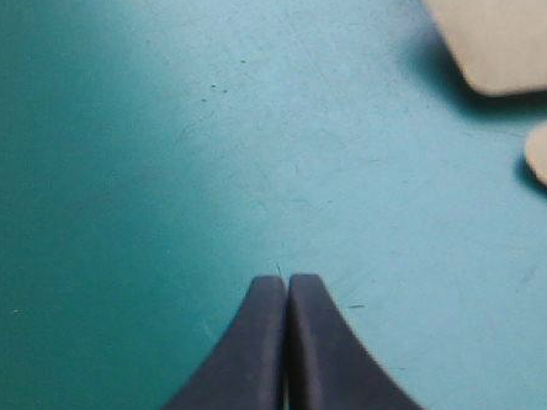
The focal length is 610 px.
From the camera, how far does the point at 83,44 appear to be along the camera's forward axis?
447 mm

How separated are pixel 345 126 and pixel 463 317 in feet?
0.453

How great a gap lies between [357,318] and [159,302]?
11.5 centimetres

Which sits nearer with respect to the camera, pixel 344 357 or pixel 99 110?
pixel 344 357

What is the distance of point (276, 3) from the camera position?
0.442 meters

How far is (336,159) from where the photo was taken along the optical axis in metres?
0.385

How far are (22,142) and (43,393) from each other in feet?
0.549

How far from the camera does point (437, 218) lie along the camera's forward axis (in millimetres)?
361

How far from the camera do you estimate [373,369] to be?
8.5 centimetres

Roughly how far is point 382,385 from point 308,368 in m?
0.010

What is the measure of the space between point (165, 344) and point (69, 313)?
2.43 inches

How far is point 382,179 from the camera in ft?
1.232

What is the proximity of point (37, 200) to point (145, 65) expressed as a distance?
119mm

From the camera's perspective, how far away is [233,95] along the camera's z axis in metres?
0.414

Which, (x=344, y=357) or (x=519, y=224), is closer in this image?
(x=344, y=357)

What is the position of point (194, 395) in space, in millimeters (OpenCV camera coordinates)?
(-10, 24, 78)

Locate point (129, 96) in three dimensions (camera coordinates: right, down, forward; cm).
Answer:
(-10.0, -7.6, 42.4)

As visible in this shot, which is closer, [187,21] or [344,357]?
[344,357]

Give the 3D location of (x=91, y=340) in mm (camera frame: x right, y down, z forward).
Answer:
(-103, 76, 357)

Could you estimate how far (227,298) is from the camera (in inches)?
14.08

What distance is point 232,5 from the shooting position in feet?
1.463
